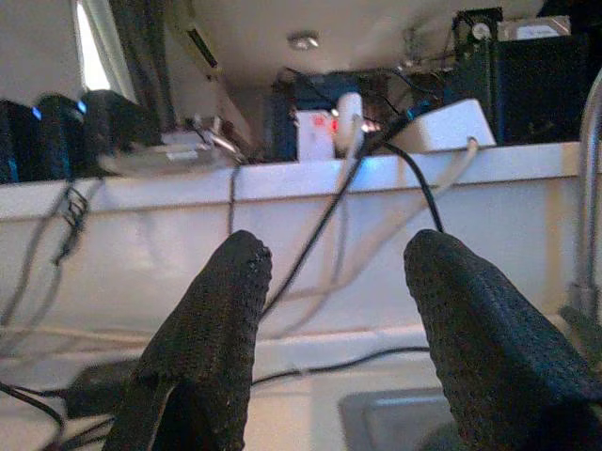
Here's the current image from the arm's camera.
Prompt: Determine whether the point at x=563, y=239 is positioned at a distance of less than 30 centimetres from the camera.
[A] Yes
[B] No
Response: B

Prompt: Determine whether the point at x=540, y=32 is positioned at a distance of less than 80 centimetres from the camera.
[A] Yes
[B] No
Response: A

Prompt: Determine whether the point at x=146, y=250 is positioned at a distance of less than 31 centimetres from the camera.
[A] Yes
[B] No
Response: B

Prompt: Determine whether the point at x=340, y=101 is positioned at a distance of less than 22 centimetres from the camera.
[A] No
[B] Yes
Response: A

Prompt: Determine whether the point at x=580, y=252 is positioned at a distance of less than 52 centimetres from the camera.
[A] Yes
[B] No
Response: A

